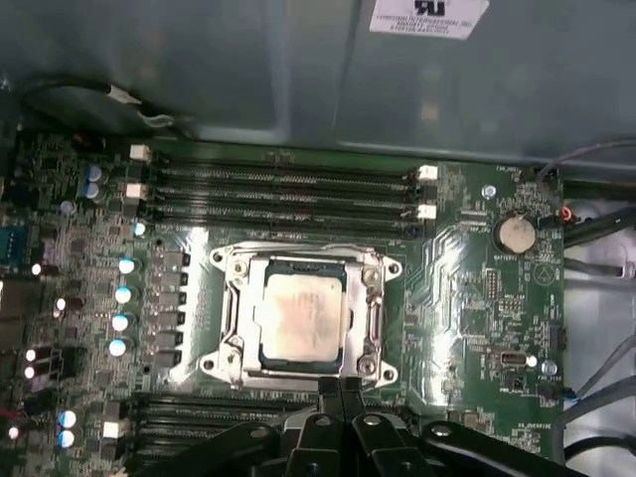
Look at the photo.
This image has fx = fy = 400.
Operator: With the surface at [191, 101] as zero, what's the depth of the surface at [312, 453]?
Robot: -89 millimetres
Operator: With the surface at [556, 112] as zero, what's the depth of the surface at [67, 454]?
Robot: 36 millimetres
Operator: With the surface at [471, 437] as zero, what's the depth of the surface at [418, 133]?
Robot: 92 millimetres
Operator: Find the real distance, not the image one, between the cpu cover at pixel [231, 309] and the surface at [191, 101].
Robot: 103 millimetres
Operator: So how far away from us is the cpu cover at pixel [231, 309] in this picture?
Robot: 203 millimetres
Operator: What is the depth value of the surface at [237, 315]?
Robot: 202 millimetres
